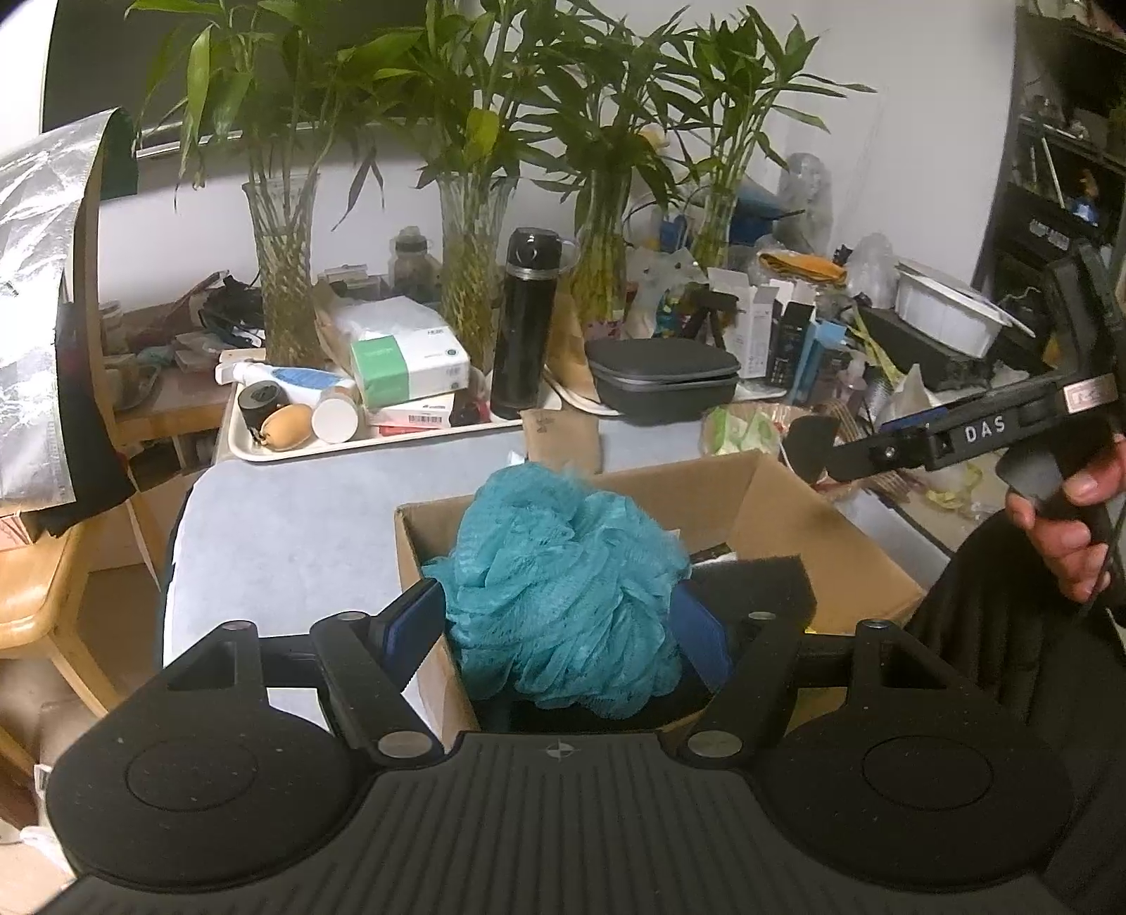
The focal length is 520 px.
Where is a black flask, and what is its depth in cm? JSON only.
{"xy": [533, 264], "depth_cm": 55.2}
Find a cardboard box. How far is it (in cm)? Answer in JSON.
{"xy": [748, 503], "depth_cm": 37.0}
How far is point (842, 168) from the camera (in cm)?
120.3
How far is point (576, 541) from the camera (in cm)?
23.1
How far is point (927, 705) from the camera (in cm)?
5.4
